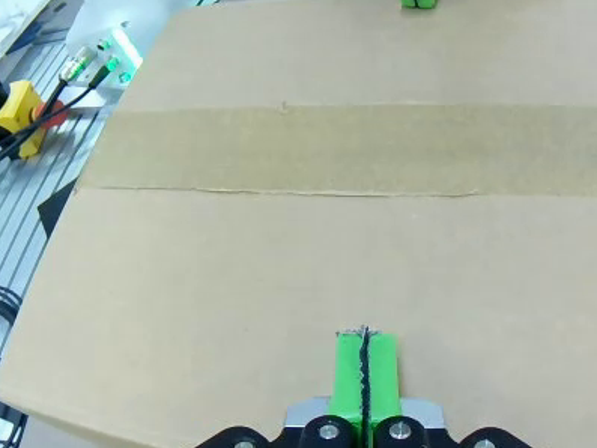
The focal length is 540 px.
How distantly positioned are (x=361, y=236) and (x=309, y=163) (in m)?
0.044

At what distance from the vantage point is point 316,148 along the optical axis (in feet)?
0.723

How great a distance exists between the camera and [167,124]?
250 millimetres

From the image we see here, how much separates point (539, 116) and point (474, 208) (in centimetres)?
5.4

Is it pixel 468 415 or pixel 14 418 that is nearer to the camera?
pixel 468 415

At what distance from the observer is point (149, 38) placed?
25.81 inches

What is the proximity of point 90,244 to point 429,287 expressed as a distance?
0.132 meters

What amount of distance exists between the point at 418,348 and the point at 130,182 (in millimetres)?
141

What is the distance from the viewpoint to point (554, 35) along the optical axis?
22.7 cm

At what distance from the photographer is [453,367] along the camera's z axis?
0.147 m

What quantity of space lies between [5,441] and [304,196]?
0.437 meters

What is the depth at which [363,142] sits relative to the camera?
216 mm

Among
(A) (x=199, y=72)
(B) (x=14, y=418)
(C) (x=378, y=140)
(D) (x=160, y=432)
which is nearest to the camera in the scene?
(D) (x=160, y=432)

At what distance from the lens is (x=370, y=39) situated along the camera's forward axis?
25.4 cm

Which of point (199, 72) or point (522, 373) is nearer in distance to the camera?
point (522, 373)

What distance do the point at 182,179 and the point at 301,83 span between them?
0.071 metres

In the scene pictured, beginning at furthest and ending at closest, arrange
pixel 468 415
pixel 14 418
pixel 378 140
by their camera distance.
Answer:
pixel 14 418 > pixel 378 140 > pixel 468 415

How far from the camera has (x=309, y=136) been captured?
0.226 m

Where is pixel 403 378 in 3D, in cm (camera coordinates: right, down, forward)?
(2.9, 4.4, 14.9)

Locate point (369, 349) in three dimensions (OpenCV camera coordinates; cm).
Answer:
(1.7, 3.1, 13.2)

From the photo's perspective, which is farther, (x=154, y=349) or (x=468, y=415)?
(x=154, y=349)

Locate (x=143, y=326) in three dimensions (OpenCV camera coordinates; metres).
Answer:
(-0.053, 0.035, 0.181)

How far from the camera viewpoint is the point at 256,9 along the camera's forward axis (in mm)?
295
